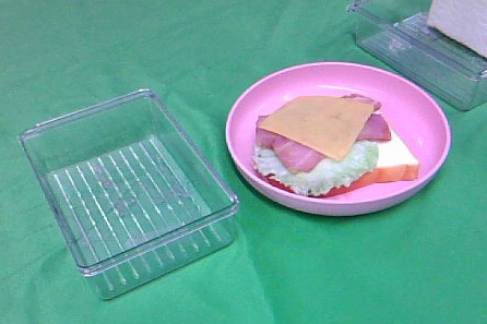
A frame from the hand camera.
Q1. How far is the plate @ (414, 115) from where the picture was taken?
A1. 54.1 cm

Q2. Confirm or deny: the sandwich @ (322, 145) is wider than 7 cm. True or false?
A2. True

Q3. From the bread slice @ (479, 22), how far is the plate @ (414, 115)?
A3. 17.2 cm

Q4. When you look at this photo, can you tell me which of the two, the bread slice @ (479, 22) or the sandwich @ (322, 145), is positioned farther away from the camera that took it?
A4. The bread slice

